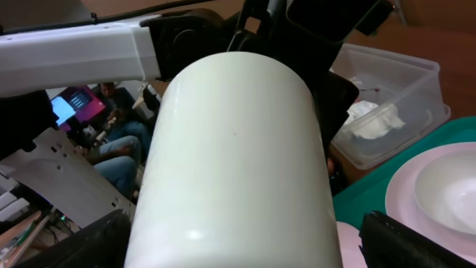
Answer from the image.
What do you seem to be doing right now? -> You seem to be holding or moving a large white rounded object above a table with dishes on it.
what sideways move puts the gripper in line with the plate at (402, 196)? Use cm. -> 22.0 centimeters right.
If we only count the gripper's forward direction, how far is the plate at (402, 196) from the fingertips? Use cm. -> ~23.6 centimeters.
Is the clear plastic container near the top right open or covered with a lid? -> It is open, with no lid on top.
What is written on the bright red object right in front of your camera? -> The object is white, not red, and no writing is visible on it.
